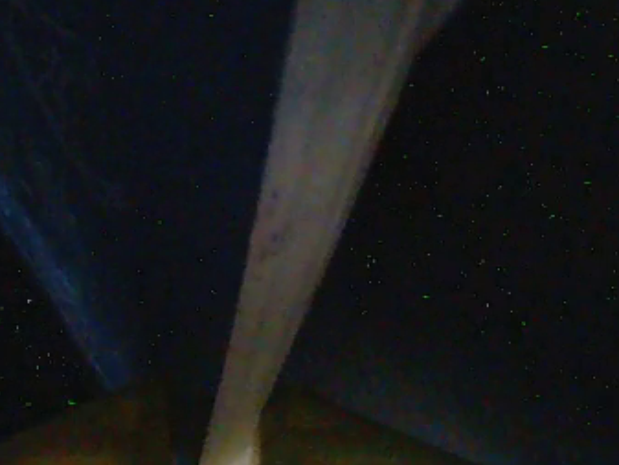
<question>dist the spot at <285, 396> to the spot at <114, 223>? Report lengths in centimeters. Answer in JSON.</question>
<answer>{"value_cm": 4}</answer>
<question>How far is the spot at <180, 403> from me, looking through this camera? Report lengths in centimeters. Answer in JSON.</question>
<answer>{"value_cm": 10}</answer>
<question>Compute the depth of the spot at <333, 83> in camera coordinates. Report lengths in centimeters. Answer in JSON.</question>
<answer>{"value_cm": 7}</answer>
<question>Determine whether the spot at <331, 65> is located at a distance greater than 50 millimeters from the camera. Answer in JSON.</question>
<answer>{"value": true}</answer>
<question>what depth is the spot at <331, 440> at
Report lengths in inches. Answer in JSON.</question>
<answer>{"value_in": 3}</answer>
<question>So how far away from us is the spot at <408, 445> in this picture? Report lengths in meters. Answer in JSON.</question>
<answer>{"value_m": 0.08}</answer>
